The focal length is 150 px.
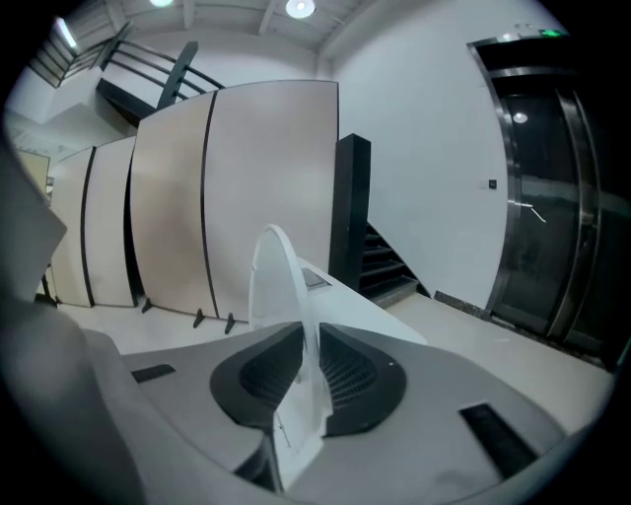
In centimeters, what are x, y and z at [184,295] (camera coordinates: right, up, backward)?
(-106.7, -38.0, -101.4)

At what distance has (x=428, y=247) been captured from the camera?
1513 mm

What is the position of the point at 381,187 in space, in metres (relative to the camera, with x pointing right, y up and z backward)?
(1.062, 0.947, -2.015)

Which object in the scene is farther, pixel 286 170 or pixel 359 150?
pixel 286 170

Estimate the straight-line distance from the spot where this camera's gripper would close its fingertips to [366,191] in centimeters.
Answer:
84.4

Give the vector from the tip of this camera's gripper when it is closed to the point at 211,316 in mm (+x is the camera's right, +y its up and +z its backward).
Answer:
(-830, -500, -957)

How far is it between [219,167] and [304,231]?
71.2cm

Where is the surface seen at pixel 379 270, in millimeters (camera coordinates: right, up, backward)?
(764, -222, -1559)

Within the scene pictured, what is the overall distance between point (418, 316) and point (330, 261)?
1.113 m

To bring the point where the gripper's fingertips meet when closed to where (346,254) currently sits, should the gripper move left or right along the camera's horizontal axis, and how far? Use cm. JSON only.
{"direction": "right", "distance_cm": 20.8}

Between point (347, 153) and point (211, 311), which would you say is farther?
point (211, 311)

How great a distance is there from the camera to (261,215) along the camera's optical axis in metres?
0.897

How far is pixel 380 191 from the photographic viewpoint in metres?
2.036

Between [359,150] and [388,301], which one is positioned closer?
[359,150]

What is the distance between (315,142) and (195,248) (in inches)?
42.90

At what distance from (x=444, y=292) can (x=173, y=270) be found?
8.939 ft

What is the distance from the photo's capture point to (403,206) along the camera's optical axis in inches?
68.74

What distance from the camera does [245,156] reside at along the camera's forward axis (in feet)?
2.641

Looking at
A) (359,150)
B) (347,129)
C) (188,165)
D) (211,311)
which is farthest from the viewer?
(347,129)

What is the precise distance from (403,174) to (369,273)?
4.698ft

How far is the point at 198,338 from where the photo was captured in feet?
2.760

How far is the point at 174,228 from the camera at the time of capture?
0.885m

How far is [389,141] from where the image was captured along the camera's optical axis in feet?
5.688

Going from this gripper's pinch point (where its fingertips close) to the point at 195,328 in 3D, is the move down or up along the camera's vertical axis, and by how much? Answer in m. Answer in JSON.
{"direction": "down", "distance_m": 0.571}

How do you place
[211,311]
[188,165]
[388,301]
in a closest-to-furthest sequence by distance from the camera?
[188,165] → [211,311] → [388,301]

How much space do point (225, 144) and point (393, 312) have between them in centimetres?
197.0

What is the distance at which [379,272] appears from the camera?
1.551 meters
